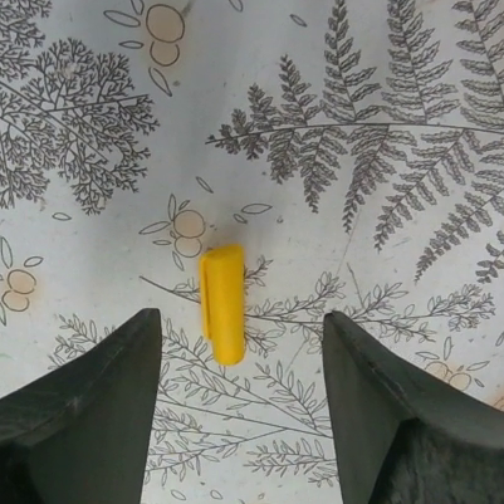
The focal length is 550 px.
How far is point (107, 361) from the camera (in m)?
0.103
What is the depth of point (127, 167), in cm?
16.8
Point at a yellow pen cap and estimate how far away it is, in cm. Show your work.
Pixel: (221, 270)
Edge pixels: (201, 305), (243, 305)
Size in pixels = 243 - 201 = 42 px
Physical size: about 1.4 cm
Distance = focal length * physical size / size in pixels = 550 * 1.4 / 42 = 18.3 cm
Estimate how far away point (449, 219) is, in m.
0.176
